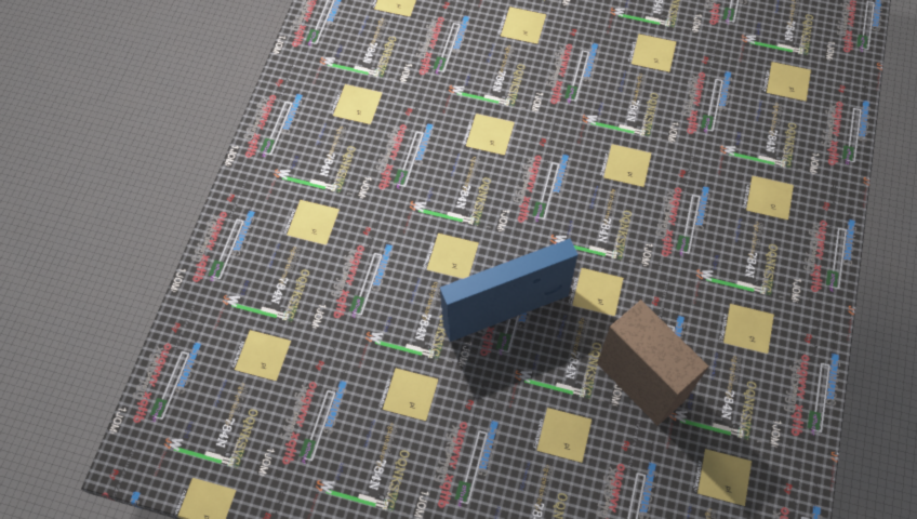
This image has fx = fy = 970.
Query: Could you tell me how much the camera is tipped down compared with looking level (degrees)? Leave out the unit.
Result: 65
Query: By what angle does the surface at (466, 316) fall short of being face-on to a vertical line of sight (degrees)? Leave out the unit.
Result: 90
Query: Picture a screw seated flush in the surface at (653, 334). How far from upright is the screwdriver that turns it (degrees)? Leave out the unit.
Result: 0
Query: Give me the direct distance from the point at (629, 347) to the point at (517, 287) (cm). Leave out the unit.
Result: 14.6
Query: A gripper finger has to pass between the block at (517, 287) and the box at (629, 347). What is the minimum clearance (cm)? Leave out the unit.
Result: 8.5
